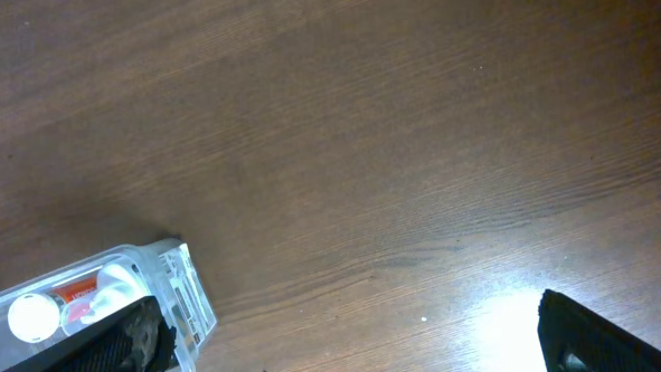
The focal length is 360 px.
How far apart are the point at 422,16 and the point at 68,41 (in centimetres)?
37.4

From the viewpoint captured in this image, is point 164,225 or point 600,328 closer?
point 600,328

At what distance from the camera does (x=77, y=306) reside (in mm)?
261

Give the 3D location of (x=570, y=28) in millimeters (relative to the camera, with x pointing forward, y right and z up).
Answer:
(362, 246, 161)

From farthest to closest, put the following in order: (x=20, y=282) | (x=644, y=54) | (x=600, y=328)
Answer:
(x=20, y=282) → (x=644, y=54) → (x=600, y=328)

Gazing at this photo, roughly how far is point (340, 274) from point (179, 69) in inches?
10.84

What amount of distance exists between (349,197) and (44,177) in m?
0.331

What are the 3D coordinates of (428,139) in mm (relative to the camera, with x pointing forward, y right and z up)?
(375, 102, 49)

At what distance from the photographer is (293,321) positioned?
393mm

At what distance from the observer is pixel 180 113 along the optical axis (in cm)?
38.5

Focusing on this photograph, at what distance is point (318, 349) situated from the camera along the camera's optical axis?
0.393 m

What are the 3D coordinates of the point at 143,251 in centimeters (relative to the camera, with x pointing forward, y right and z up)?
(30.3, -15.5, -5.5)

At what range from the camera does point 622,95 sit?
363 millimetres

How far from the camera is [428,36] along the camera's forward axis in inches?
14.52

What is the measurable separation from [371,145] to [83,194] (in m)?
0.315

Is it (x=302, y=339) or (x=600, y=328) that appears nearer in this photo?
(x=600, y=328)

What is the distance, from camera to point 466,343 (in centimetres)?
38.5

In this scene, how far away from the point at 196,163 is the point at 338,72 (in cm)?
17.8

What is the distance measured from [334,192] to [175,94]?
198 millimetres

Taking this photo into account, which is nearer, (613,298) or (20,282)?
(613,298)

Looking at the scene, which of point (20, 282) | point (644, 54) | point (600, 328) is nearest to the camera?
point (600, 328)

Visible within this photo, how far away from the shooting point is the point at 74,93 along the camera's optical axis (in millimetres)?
389

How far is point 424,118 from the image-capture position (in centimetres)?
37.4
